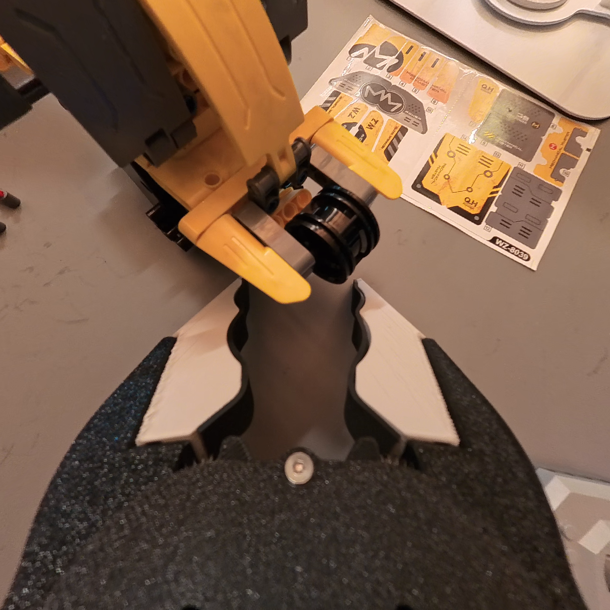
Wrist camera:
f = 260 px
Input: distance from camera to pixel (16, 558)? Use centimetres.
Output: 12.1 cm.
Input: the depth at pixel (418, 151)? Use centimetres.
Output: 17.8 cm.
Input: how far away is pixel (527, 205) from the camera in this shot
Use centimetres.
Output: 17.0 cm.
Input: Say the depth of pixel (506, 93). Use centimetres.
Output: 19.0 cm.
